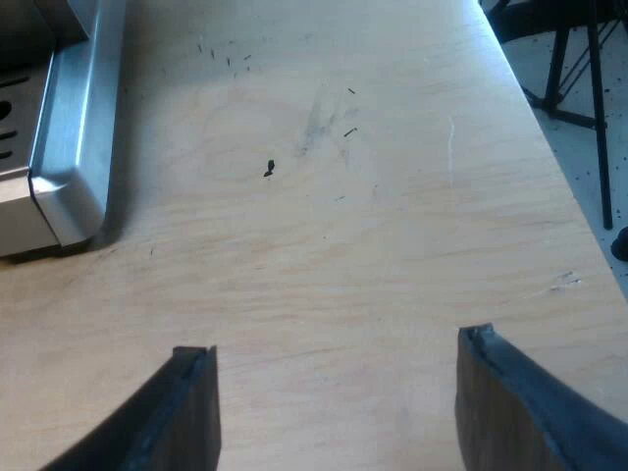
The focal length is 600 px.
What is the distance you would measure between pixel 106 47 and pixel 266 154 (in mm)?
136

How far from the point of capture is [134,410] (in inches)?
3.64

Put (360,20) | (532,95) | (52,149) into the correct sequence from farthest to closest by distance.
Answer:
(532,95), (360,20), (52,149)

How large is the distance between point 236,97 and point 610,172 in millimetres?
1078

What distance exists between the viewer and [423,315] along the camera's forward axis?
0.303 meters

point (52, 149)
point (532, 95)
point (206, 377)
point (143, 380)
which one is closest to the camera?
point (206, 377)

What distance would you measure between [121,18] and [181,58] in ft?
0.172

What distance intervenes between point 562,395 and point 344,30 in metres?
0.395

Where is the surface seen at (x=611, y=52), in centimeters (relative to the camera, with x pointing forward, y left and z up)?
(146.1, -69.8, 46.9)

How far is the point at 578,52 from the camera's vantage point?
55.65 inches

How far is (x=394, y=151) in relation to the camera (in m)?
0.369

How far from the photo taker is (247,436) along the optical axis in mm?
285

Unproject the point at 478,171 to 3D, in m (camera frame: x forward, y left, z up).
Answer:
(0.349, -0.090, 0.044)

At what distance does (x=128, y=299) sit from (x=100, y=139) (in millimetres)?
102

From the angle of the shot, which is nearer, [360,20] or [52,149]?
[52,149]

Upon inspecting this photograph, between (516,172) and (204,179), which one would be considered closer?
(516,172)

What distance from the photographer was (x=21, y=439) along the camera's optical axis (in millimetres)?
304

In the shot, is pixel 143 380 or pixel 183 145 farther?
pixel 183 145

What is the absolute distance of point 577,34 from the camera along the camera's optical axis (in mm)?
1435

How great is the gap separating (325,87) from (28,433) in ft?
0.899

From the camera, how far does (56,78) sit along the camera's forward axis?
14.84 inches

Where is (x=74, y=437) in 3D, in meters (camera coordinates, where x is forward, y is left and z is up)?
(0.301, 0.124, -0.095)

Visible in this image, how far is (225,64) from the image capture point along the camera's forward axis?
1.459 ft
